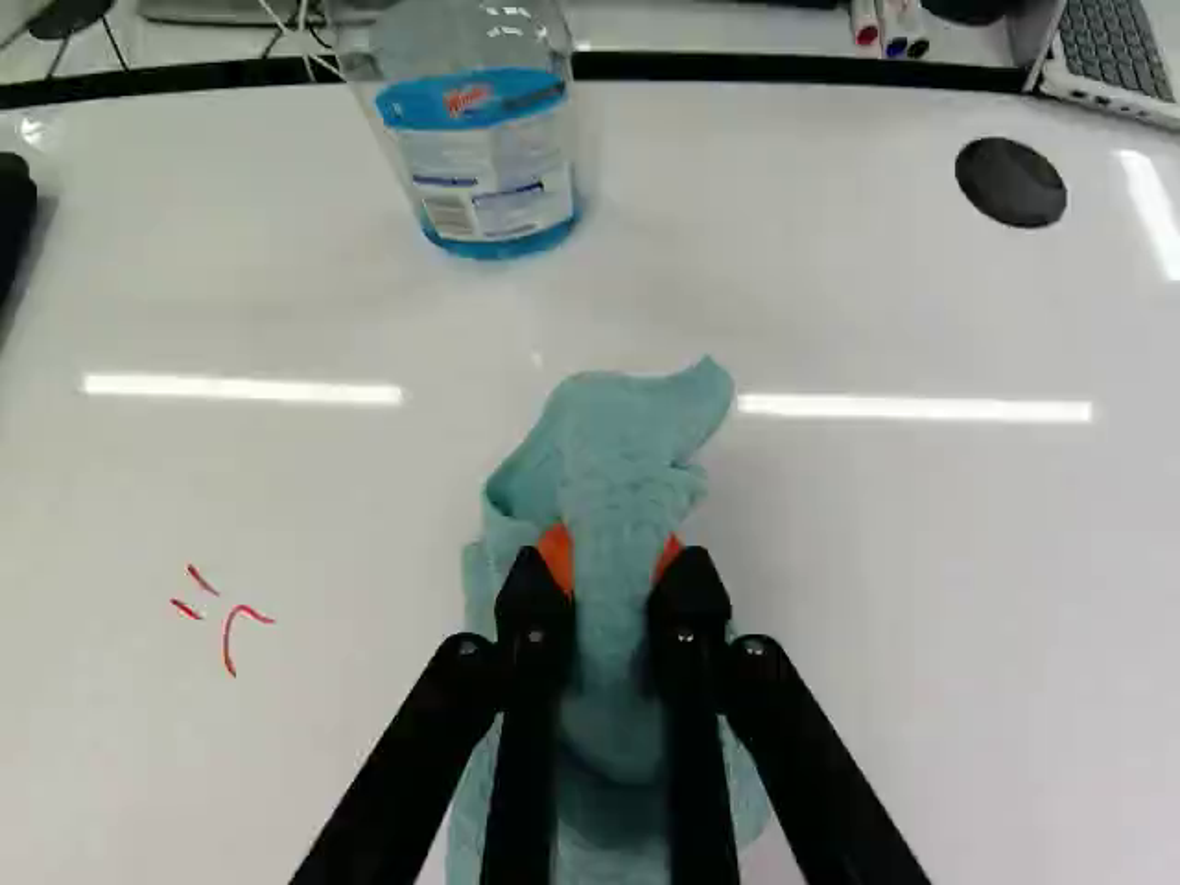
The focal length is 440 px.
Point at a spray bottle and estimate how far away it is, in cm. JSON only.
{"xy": [483, 157], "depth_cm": 23.5}
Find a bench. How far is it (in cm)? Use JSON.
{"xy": [884, 609], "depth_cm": 25.3}
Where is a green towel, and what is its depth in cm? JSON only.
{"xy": [616, 445], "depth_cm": 13.8}
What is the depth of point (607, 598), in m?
0.114
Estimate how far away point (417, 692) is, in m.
0.111
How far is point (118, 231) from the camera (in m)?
0.314
